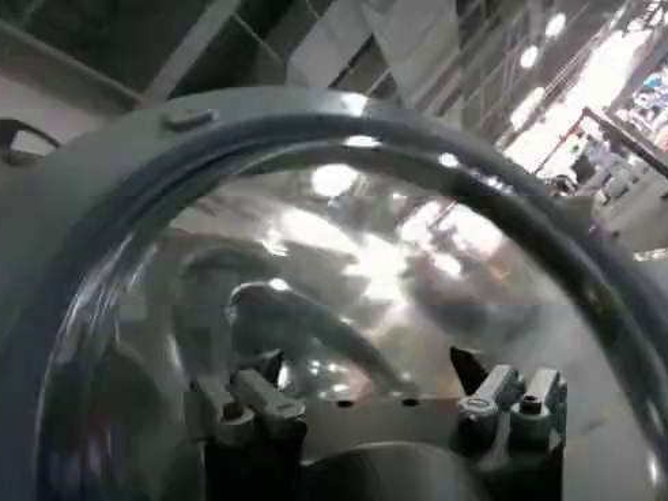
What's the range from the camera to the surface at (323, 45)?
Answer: 505 cm
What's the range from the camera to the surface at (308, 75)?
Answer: 530 cm
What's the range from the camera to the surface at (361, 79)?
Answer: 594 cm
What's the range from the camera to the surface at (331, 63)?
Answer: 538 cm
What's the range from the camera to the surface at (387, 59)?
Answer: 555 cm
